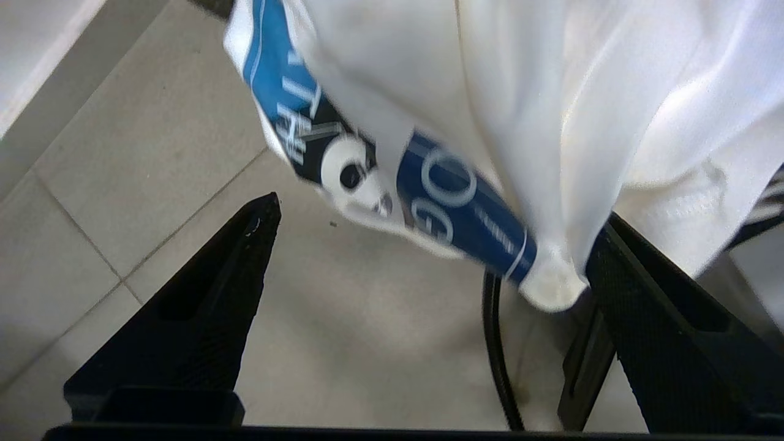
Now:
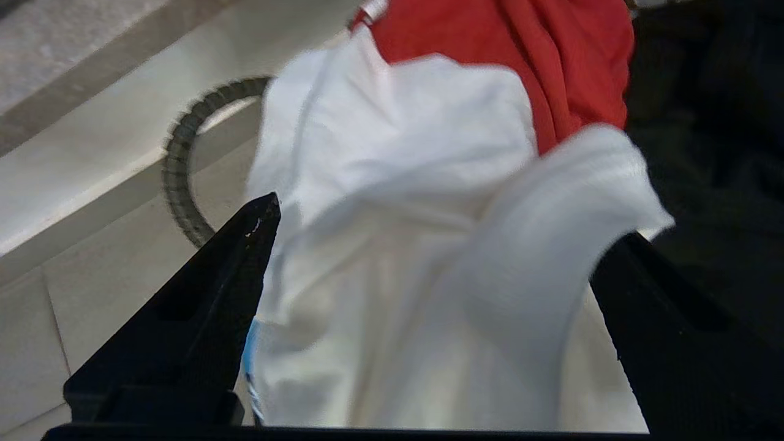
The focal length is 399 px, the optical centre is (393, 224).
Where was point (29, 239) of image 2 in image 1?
[3, 138]
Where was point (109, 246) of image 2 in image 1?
[91, 132]
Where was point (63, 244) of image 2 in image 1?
[42, 139]
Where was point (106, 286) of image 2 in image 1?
[106, 174]
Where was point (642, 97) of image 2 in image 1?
out of view
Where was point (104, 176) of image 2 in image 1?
[47, 42]
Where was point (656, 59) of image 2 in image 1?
out of view
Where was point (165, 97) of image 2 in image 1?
out of view
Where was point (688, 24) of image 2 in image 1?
out of view
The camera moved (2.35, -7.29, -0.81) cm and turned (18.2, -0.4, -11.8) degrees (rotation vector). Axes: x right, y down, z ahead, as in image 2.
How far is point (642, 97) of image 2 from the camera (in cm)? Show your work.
Same point in image 1: out of view, so can't triangulate
Depth ≈ 22.4 cm
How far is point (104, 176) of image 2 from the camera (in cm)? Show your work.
Same point in image 1: (47, 42)
Lens distortion: small
Corrected for the turn = (47, 42) rotated by (-18.2, 0.4, 11.8) degrees = (116, 122)
Shift in y = 122 - 176 = -54 px
Pixels from centre = 122 - 224 = -102 px
Depth = (focal length × move down - pixels from centre × move ahead) / shift = (399 × (-7.29) - (-102) × (-0.81)) / (-54) = (-2908.71 - 82.62) / (-54) = -2991.33 / (-54) = 55.4 cm
